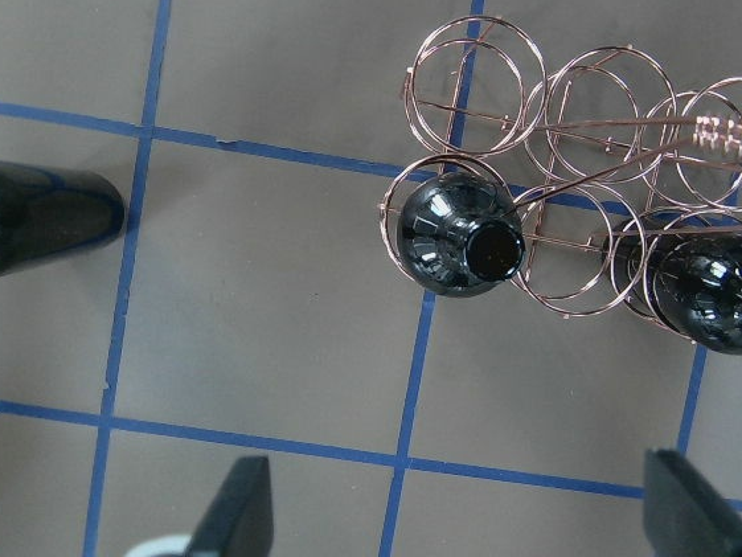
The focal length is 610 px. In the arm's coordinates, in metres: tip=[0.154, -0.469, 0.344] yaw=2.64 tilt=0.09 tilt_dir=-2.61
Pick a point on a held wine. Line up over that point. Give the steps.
Held wine: pixel (33, 220)
Going straight down, the gripper lands at: (405, 302)
Error right in the picture ≈ -0.221 m
Error up in the picture ≈ 0.069 m
Picture right, in the arm's axes = (cos(yaw), sin(yaw)) = (cos(2.64), sin(2.64)) = (-0.877, 0.481)
Picture up, in the arm's axes = (-sin(yaw), cos(yaw)) = (-0.481, -0.877)
Move = error right * picture right + error up * picture up = -0.221 * (-0.877, 0.481) + 0.069 * (-0.481, -0.877) = (0.161, -0.167) m
New position = tip + move = (0.154, -0.469) + (0.161, -0.167) = (0.315, -0.636) m
Distance to move = sqrt(0.161^2 + (-0.167)^2) = 0.232 m
Lined up already (within 0.02 m)? 0.232 >= 0.02, so no
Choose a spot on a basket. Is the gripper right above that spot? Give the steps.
Basket: pixel (602, 148)
Going straight down, the gripper lands at: (405, 302)
Error right in the picture ≈ 0.165 m
Error up in the picture ≈ 0.124 m
Picture right, in the arm's axes = (cos(yaw), sin(yaw)) = (cos(2.64), sin(2.64)) = (-0.877, 0.481)
Picture up, in the arm's axes = (-sin(yaw), cos(yaw)) = (-0.481, -0.877)
Move = error right * picture right + error up * picture up = 0.165 * (-0.877, 0.481) + 0.124 * (-0.481, -0.877) = (-0.204, -0.029) m
New position = tip + move = (0.154, -0.469) + (-0.204, -0.029) = (-0.050, -0.498) m
Distance to move = sqrt((-0.204)^2 + (-0.029)^2) = 0.206 m
Lined up (within 0.02 m)? 0.206 >= 0.02, so no
